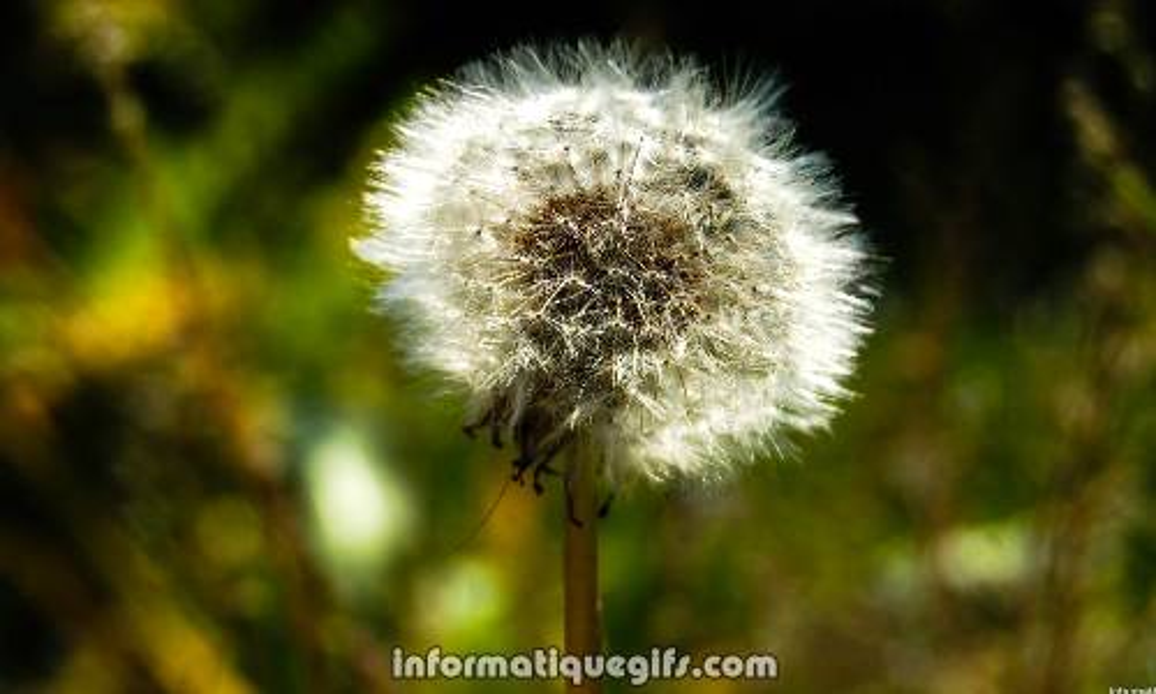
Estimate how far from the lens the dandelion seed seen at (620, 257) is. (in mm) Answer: 205
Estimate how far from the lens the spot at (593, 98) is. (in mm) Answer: 217
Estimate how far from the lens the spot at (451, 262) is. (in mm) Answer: 210
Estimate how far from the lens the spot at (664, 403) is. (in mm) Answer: 205
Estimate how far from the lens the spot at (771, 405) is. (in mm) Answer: 206
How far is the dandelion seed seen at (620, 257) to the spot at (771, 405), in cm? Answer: 1.8
